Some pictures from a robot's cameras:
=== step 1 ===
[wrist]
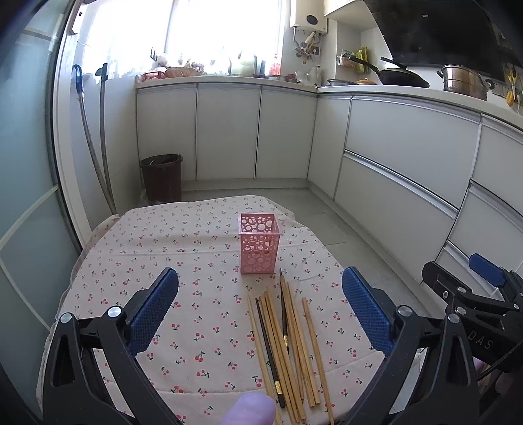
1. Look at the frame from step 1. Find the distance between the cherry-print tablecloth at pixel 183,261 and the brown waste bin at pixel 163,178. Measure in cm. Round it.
Approx. 72 cm.
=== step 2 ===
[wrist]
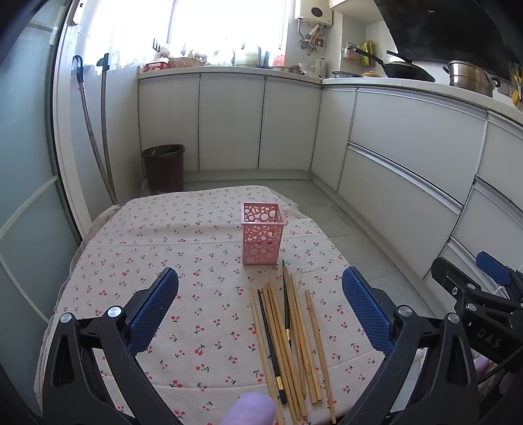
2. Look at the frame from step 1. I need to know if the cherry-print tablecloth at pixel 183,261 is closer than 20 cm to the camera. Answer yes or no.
No.
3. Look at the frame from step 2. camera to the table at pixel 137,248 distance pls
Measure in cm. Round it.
Approx. 38 cm.
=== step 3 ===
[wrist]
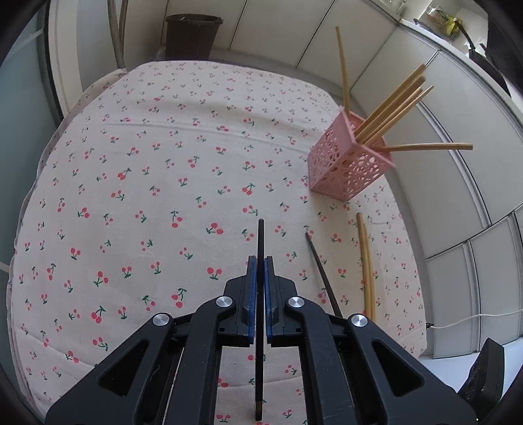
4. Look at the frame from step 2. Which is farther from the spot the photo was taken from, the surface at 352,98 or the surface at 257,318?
The surface at 352,98.
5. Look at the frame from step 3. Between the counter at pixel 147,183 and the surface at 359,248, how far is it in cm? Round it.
Approx. 28 cm.
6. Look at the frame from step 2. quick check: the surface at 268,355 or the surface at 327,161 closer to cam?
The surface at 268,355.
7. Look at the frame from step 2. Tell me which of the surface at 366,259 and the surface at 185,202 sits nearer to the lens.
The surface at 185,202.
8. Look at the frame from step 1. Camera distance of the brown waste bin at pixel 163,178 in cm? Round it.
Approx. 95 cm.
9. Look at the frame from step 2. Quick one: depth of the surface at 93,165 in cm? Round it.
Approx. 56 cm.
